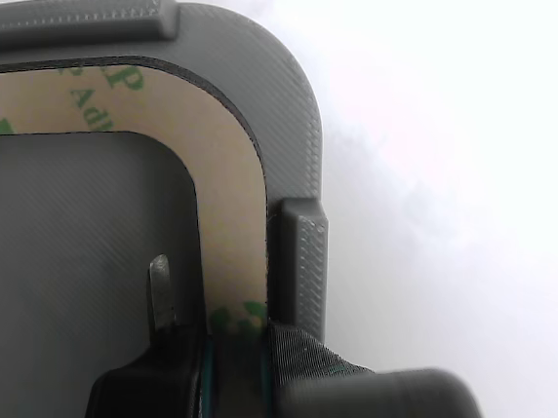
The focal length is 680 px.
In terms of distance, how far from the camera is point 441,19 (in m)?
0.193

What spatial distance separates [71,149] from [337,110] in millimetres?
84

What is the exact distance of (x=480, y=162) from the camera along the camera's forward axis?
0.201 m

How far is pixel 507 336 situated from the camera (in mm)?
211

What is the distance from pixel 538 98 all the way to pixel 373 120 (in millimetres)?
56

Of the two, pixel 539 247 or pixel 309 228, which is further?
pixel 539 247

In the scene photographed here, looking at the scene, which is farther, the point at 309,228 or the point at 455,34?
the point at 455,34

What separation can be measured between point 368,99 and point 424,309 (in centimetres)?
6.9

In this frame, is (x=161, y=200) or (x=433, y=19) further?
(x=433, y=19)

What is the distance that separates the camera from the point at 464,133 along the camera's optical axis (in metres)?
0.199

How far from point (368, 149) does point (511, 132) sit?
4.7 centimetres

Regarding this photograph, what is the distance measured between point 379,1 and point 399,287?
0.292 ft

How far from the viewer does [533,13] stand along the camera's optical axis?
0.192 m

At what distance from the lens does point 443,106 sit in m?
0.198

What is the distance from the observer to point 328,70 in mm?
196

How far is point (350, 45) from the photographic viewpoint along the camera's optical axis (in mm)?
195

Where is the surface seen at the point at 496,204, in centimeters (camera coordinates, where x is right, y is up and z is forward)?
(6.9, 0.2, 20.3)

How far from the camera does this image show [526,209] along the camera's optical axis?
20.4 centimetres

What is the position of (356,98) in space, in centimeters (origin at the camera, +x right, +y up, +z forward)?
(2.3, 3.3, 19.8)

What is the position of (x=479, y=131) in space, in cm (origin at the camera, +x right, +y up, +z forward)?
(6.2, 2.4, 19.9)

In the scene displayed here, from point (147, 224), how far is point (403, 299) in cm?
9.5
